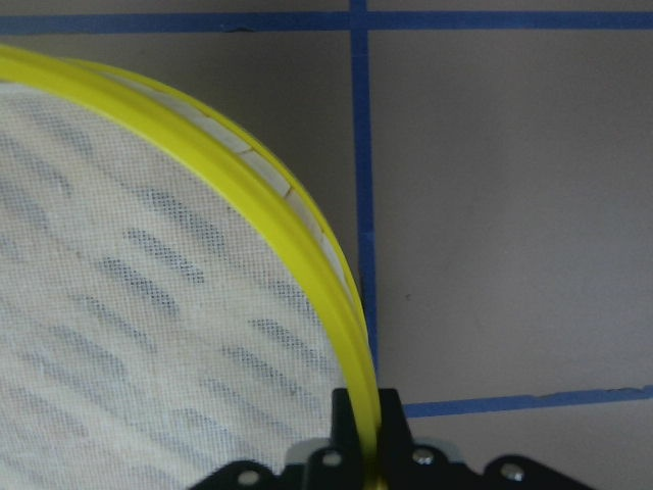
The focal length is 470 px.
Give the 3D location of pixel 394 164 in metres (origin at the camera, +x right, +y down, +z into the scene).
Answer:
(0.036, -0.045, 0.278)

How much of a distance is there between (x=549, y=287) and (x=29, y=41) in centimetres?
33.5

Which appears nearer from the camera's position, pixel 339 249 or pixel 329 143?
pixel 339 249

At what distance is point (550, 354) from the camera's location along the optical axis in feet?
1.009

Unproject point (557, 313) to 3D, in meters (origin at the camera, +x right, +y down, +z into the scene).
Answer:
(0.145, 0.046, 0.303)

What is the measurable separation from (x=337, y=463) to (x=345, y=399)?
3.6 centimetres

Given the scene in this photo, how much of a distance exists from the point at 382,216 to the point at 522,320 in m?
0.114

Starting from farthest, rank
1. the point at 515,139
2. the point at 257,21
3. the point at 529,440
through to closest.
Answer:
the point at 529,440 > the point at 515,139 > the point at 257,21

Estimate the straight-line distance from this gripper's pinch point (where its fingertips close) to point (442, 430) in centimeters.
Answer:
17.3

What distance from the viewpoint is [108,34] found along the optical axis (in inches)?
10.04

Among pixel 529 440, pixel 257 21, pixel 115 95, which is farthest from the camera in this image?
pixel 529 440

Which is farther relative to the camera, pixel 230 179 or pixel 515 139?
pixel 515 139

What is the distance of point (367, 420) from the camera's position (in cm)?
12.5

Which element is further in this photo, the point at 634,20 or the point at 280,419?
the point at 634,20

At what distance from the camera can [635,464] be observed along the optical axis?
327mm

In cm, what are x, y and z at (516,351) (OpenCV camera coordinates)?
(11.9, 7.1, 30.5)

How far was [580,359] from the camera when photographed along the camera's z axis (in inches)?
12.21

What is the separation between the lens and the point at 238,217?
5.53 inches

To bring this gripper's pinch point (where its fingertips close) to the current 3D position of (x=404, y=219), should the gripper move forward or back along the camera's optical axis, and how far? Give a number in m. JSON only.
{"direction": "forward", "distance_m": 0.124}

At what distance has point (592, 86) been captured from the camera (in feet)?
0.922

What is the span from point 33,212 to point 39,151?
1.9 cm

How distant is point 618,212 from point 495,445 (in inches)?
6.73

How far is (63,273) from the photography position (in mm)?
146

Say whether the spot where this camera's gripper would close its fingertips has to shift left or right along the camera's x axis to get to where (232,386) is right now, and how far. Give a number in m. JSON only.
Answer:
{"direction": "left", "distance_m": 0.044}

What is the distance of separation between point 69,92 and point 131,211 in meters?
0.044

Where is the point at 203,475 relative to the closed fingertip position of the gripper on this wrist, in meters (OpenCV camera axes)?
(-0.056, 0.021, 0.004)

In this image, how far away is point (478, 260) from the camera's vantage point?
0.292 meters
